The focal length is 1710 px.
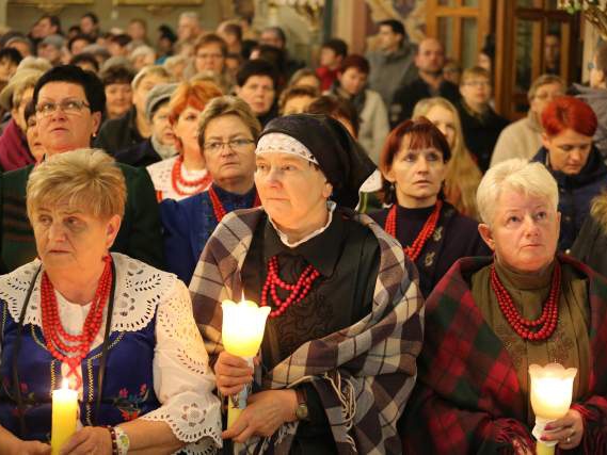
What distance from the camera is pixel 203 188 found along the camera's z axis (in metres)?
8.02

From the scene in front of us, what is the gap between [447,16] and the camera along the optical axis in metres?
16.5

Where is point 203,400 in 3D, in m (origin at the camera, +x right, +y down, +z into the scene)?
(-0.31, 0.53, 5.30)

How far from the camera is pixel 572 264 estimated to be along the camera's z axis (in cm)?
584

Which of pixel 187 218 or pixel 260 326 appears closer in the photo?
pixel 260 326

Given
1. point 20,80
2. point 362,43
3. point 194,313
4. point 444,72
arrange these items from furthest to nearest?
point 362,43 > point 444,72 > point 20,80 > point 194,313

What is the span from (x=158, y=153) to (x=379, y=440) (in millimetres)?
3941

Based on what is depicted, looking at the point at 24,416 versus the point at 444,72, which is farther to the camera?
the point at 444,72

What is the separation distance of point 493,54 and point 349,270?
10097mm

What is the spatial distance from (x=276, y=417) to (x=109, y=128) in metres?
5.47

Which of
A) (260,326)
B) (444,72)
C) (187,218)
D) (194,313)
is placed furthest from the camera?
(444,72)

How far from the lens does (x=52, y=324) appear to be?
5.26m

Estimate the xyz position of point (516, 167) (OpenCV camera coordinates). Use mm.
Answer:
(719, -201, 5775)

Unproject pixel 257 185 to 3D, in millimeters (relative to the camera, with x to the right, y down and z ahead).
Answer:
(-151, -137, 5638)

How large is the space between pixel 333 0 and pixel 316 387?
51.7 feet

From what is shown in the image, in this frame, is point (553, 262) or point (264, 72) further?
point (264, 72)

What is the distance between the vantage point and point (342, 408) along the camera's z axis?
5420 mm

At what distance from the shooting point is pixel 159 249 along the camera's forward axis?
6579mm

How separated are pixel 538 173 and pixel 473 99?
7438 mm

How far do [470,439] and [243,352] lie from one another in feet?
3.53

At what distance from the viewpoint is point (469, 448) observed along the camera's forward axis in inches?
218

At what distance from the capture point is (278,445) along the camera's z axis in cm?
544

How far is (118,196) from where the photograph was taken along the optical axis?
17.6ft
